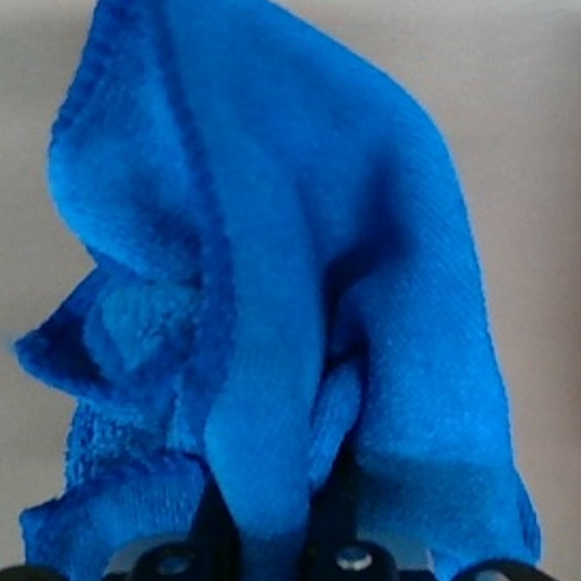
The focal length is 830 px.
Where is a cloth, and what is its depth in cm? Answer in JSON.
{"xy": [277, 309], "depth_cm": 15.2}
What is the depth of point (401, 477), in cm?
15.1
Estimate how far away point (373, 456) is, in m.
0.152
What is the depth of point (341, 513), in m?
0.134
